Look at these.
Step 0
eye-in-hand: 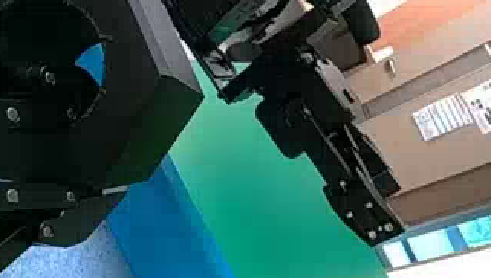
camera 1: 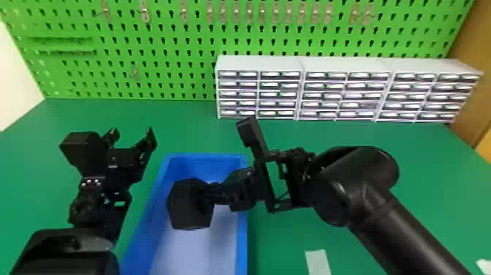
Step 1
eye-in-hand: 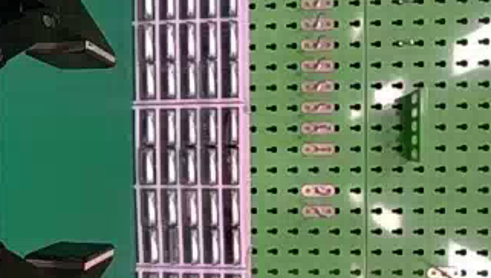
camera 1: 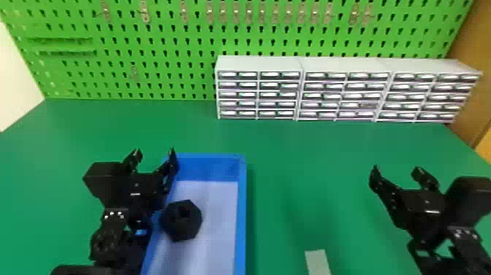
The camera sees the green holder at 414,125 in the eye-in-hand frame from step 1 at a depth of 0.73 m.
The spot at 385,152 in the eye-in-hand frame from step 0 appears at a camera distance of 2.33 m.
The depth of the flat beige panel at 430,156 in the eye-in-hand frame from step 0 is 2.19 m.
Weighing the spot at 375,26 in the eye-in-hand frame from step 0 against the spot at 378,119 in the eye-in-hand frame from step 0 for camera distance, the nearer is the spot at 375,26 in the eye-in-hand frame from step 0.
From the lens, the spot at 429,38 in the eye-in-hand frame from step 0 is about 2.22 m away.
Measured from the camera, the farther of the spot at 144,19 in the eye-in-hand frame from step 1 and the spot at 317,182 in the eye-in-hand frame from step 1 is the spot at 317,182 in the eye-in-hand frame from step 1.
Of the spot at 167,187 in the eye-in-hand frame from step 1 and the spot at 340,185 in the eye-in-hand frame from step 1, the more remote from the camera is the spot at 340,185 in the eye-in-hand frame from step 1.
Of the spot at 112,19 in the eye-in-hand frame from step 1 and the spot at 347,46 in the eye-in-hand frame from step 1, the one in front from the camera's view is the spot at 112,19 in the eye-in-hand frame from step 1.
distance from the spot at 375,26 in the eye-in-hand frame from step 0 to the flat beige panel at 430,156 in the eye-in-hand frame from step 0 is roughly 0.95 m
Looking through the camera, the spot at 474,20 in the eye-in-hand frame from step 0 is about 2.08 m away.
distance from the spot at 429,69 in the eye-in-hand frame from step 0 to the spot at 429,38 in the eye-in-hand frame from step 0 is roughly 0.21 m
